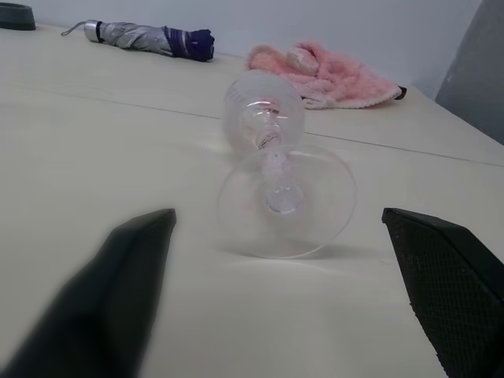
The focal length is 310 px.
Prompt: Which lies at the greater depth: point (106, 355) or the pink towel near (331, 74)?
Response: pink towel near (331, 74)

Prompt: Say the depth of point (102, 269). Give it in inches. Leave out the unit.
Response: 2.5

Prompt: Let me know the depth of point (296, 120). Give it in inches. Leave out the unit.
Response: 10.0

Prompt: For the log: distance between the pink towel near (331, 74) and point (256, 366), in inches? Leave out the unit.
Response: 17.5

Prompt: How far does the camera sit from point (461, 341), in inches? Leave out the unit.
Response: 2.6

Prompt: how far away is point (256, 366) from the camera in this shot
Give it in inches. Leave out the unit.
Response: 4.6

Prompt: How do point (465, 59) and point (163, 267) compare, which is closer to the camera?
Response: point (163, 267)

